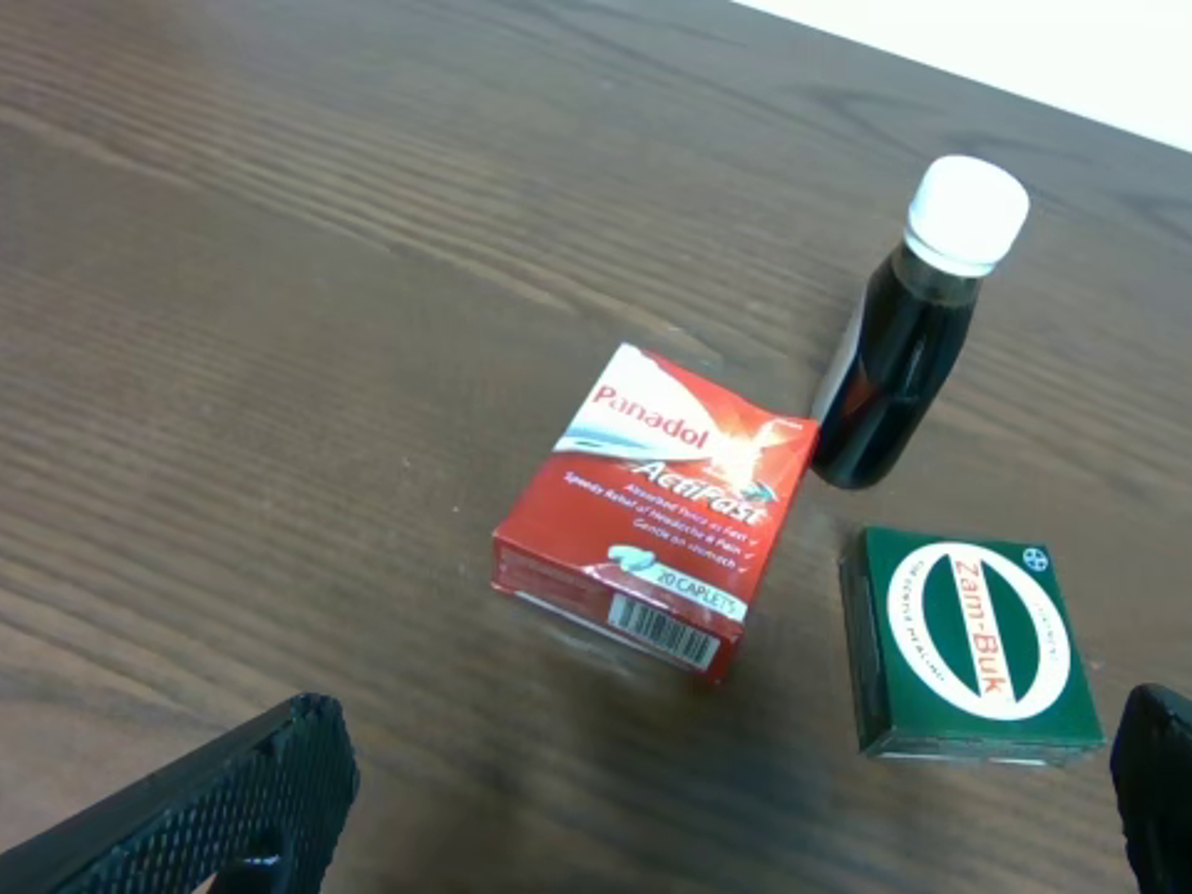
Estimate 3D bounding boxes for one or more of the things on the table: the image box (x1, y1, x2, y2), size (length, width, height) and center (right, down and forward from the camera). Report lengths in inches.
red Panadol box: [494, 345, 817, 680], [3.3, 2.7, 1.2], [0.8, 0.8, 9.7] in

